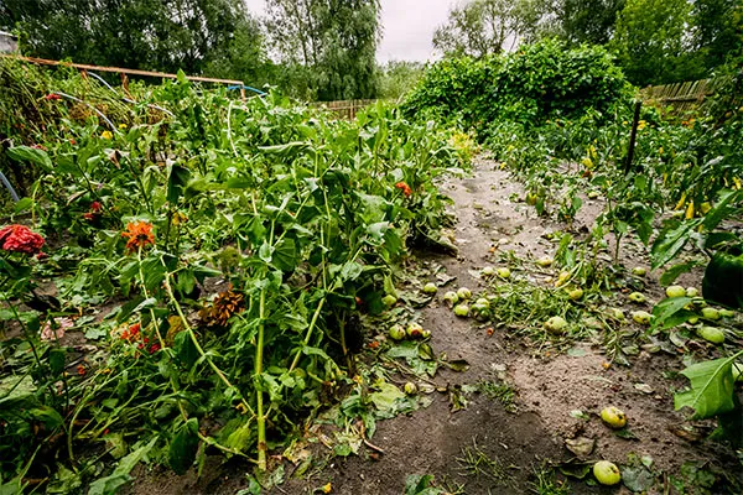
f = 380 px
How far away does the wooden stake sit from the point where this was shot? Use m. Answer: 3.3 metres
